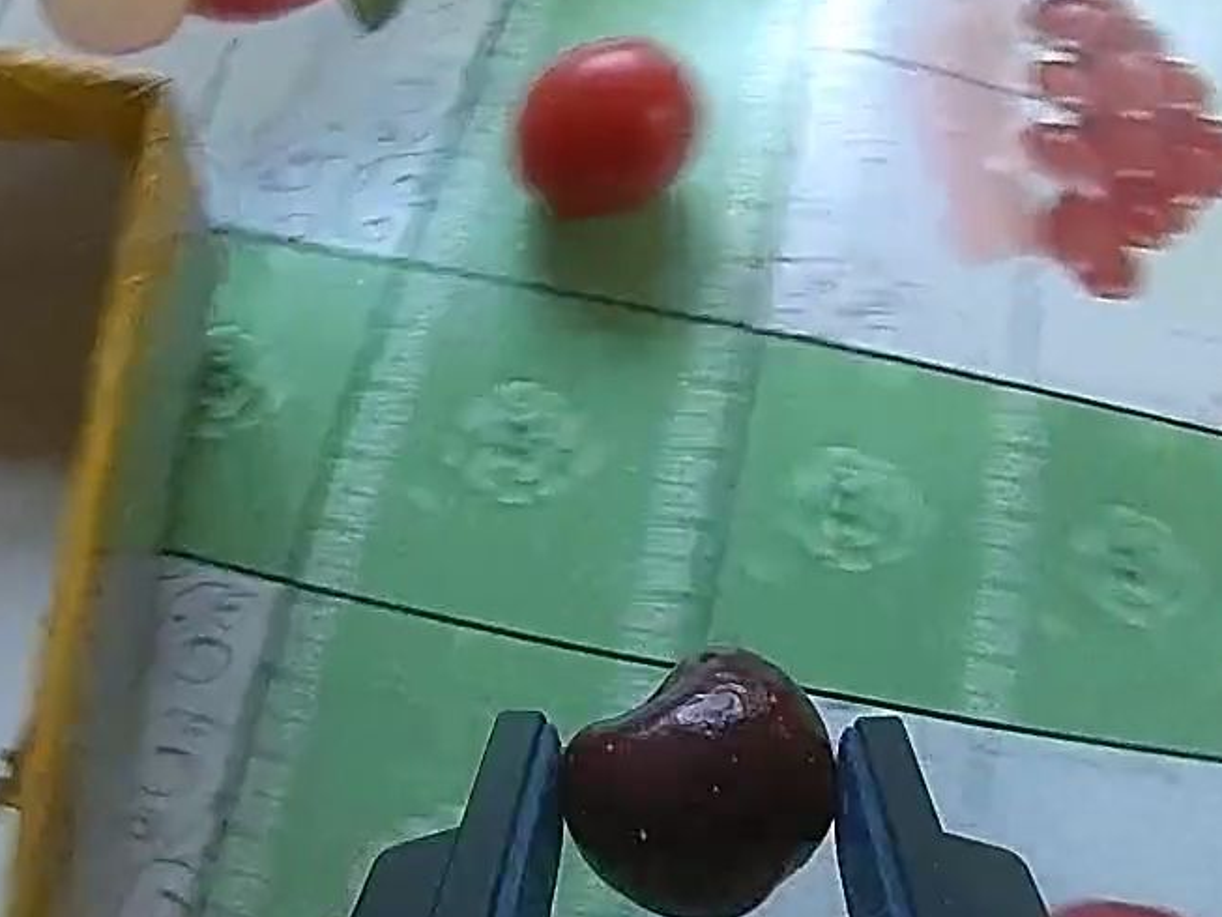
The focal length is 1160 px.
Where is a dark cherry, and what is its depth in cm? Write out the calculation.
Position in the image: (697, 811)
Opposite edges: (591, 871), (821, 717)
Size in the image = √((821 − 591)² + (871 − 717)²) = 277 px
True size ≈ 2.8 cm
Distance from the camera = focal length × true size / size in the image = 1160 × 2.8 / 277 = 11.7 cm
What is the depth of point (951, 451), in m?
0.185
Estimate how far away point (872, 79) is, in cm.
21.4
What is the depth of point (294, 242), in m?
0.188
